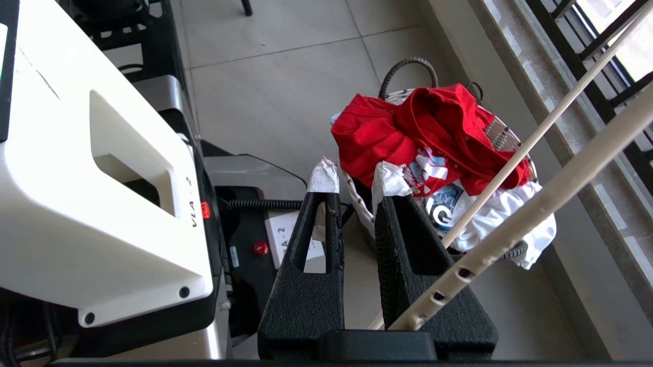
What depth would a depth sensor at the camera report for the red garment at [388, 137]?
A. 11.3 in B. 108.6 in C. 24.0 in D. 51.0 in
C
Looking at this photo, is the woven laundry basket at [503, 135] farther from the camera than point [564, 88]?
A. Yes B. No
B
Compare the depth of point [38, 163] and point [522, 286]. Which is farther?
A. point [522, 286] B. point [38, 163]
A
